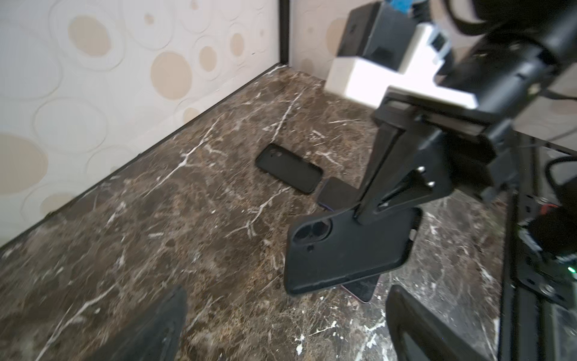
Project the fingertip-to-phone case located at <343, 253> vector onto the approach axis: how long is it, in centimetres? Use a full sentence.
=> Depth-wise, along the approach, the phone case located at <343, 253> lies in front of the fingers by 8.1 centimetres.
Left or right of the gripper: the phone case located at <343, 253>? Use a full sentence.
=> Relative to my fingers, the phone case located at <343, 253> is on my right.
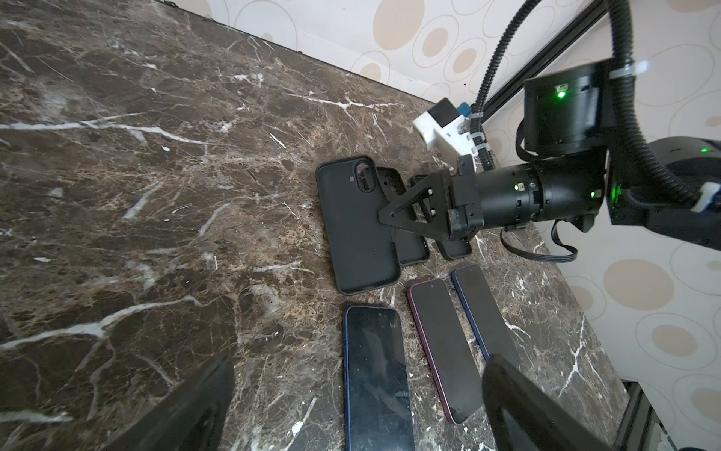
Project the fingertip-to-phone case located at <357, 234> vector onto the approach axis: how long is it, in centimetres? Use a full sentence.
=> Depth-wise, along the approach, the phone case located at <357, 234> lies in front of the fingers by 19.4 centimetres.
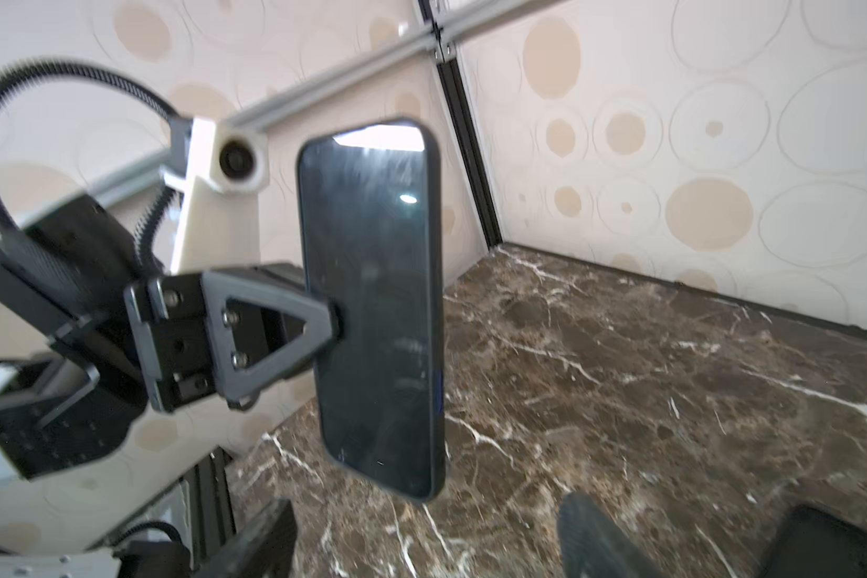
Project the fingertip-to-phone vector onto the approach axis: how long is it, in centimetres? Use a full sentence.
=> Depth-wise, along the approach, the phone lies in front of the fingers by 7.4 centimetres.
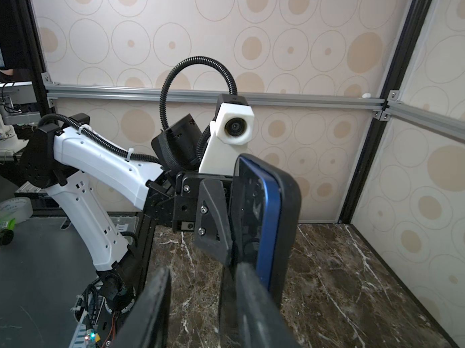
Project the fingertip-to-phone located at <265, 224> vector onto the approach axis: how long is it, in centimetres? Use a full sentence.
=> Depth-wise, along the approach, the phone located at <265, 224> lies in front of the fingers by 2.0 centimetres.
